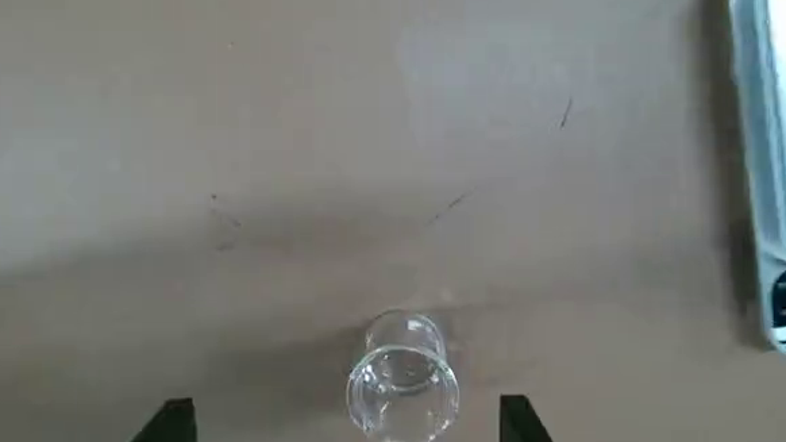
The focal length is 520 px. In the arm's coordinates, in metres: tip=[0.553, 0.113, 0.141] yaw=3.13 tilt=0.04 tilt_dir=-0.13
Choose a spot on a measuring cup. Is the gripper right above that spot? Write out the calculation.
Measuring cup: pixel (404, 379)
Spot straight below the gripper: (376, 289)
Gap right in the image ≈ 0.016 m
Gap up in the image ≈ -0.051 m
Image right, in the arm's axes = (cos(yaw), sin(yaw)) = (cos(3.13), sin(3.13)) = (-1.000, 0.012)
Image up, in the arm's axes = (-sin(yaw), cos(yaw)) = (-0.012, -1.000)
Move = gap right · image right + gap up · image up = 0.016 · (-1.000, 0.012) + (-0.051) · (-0.012, -1.000) = (-0.015, 0.051) m
New position = tip + move = (0.553, 0.113) + (-0.015, 0.051) = (0.538, 0.164) m
Length of the move = √((-0.015)² + 0.051²) = 0.053 m
Lined up (within 0.02 m)? 0.053 ≥ 0.02, so no
